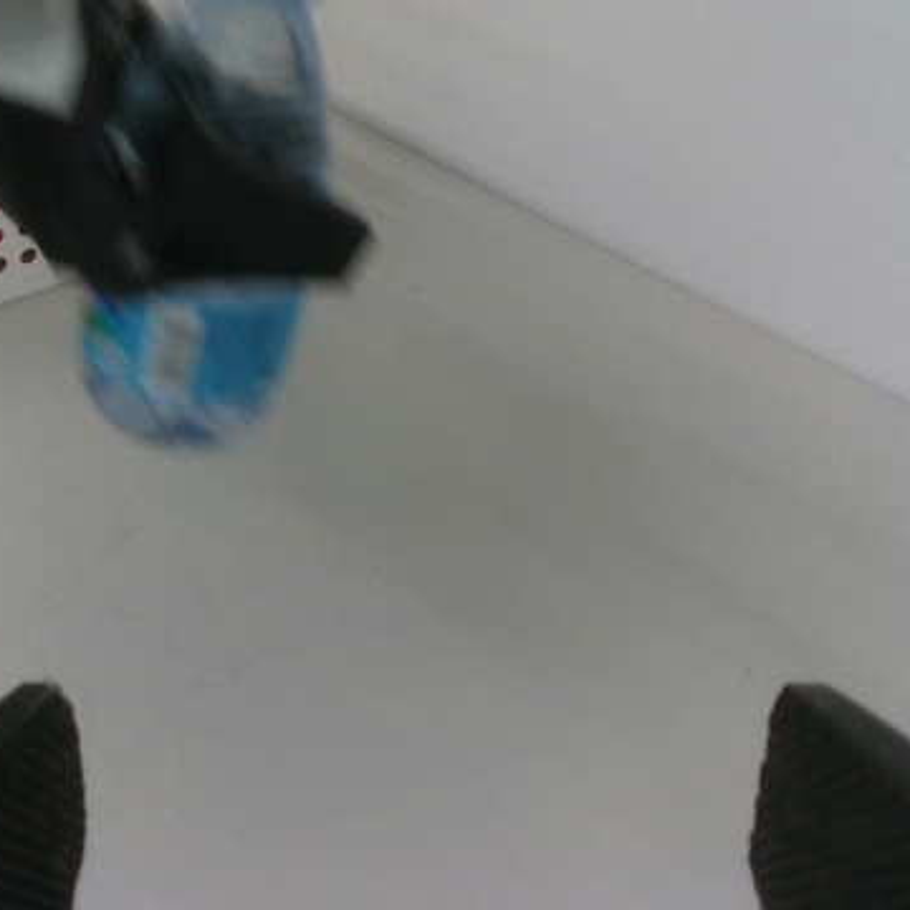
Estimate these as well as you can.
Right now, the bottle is 194 mm from the gripper tips.
